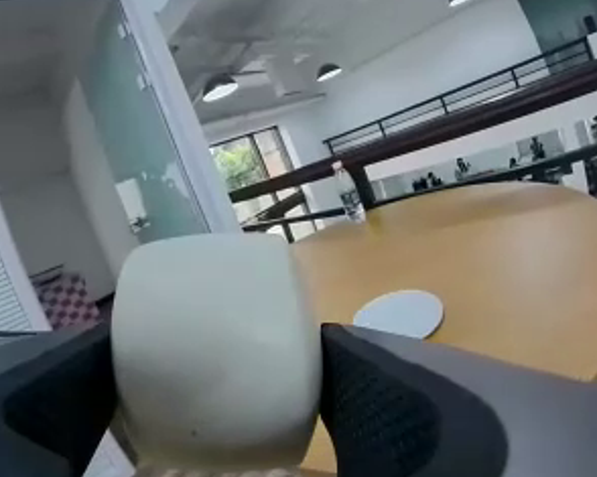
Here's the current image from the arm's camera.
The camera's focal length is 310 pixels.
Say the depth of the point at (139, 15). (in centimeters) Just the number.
124.3
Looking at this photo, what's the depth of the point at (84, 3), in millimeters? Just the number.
1088
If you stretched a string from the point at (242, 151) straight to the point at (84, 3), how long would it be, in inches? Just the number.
194.5
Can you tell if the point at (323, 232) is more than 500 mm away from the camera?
yep
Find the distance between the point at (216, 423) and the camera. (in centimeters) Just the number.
7.9
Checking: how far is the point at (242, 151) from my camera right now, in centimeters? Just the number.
600.5
